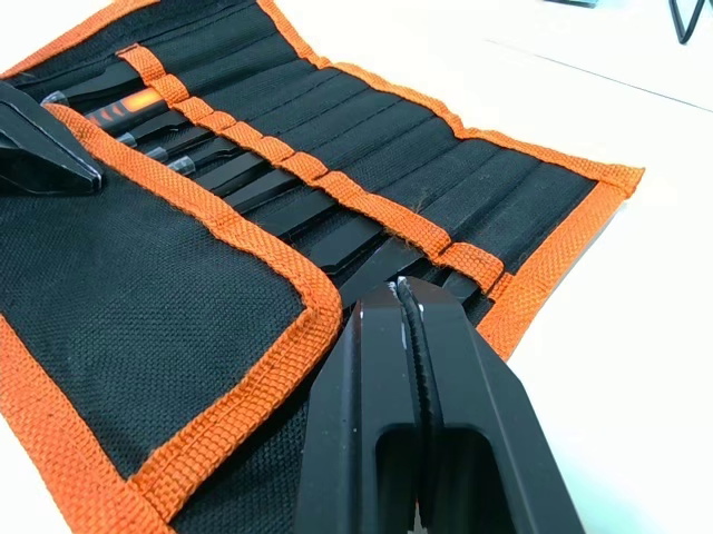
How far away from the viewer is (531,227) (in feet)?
0.433

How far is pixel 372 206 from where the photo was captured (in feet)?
0.441

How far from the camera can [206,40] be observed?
0.645ft

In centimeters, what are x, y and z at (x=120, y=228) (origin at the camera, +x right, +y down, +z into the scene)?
(-7.0, -1.0, 12.8)

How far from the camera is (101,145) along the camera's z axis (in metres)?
0.154

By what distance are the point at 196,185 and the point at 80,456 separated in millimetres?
84

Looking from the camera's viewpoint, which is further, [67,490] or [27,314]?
[27,314]

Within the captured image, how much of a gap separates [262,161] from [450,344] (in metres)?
0.109

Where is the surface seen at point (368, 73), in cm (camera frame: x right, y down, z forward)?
(0.5, -8.9, 20.4)

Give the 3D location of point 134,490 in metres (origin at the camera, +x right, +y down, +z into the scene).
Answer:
(-0.040, 0.041, 0.078)

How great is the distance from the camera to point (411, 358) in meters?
0.068

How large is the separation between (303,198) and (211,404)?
0.236ft

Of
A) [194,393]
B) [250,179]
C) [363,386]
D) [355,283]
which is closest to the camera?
[363,386]

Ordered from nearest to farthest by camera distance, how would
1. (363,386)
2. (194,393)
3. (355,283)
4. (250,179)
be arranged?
1. (363,386)
2. (194,393)
3. (355,283)
4. (250,179)

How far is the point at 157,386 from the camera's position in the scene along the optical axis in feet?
0.302

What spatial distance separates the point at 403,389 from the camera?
61 mm

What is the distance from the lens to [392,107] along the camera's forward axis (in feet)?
0.598

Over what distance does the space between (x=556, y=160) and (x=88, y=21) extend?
8.13 inches

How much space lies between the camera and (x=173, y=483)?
78 millimetres

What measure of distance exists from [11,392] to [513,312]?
118mm

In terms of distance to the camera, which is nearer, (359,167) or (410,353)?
(410,353)

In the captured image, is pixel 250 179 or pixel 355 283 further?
pixel 250 179

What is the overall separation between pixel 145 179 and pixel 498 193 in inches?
4.56
